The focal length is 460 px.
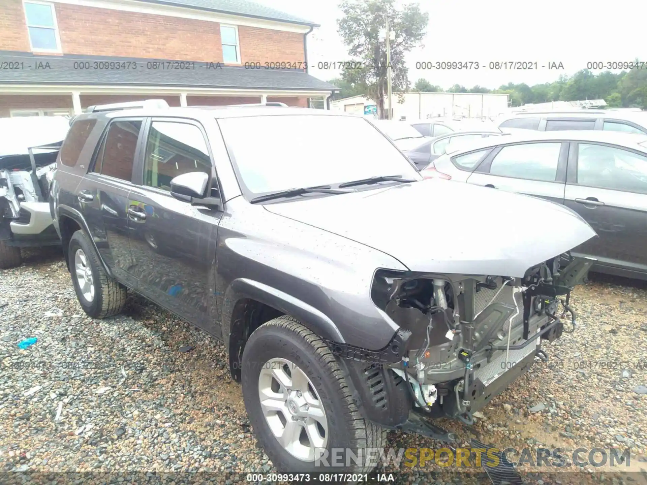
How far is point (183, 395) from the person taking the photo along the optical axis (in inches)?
131

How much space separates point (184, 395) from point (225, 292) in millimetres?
1133

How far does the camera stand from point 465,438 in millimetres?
2793

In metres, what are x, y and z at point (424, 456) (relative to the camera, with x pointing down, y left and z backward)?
(1.22, -0.58, -2.65)

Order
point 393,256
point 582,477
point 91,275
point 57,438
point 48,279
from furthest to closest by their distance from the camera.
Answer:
point 48,279 > point 91,275 > point 57,438 > point 582,477 > point 393,256

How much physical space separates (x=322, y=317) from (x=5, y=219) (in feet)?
19.7

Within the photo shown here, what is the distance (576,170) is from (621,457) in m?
3.19

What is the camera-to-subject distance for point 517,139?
5.46m

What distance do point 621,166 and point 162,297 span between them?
179 inches

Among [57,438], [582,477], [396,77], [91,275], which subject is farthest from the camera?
[396,77]

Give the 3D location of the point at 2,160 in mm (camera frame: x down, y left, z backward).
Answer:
(-1141, 4483, -6473)

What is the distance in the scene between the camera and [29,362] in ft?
12.6

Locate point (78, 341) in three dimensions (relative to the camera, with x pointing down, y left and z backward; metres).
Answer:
(0.90, 2.21, -4.19)

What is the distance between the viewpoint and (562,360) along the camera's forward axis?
356 cm

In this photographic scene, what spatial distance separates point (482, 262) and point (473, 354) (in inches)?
17.5

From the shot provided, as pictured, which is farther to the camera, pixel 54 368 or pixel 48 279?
pixel 48 279

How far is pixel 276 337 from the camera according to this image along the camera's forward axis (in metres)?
2.29

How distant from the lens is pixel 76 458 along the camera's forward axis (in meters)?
2.73

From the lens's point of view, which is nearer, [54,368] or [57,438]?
[57,438]

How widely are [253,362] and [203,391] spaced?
43.3 inches

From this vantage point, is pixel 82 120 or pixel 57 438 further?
pixel 82 120

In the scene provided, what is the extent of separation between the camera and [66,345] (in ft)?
13.5

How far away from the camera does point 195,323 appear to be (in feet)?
10.3
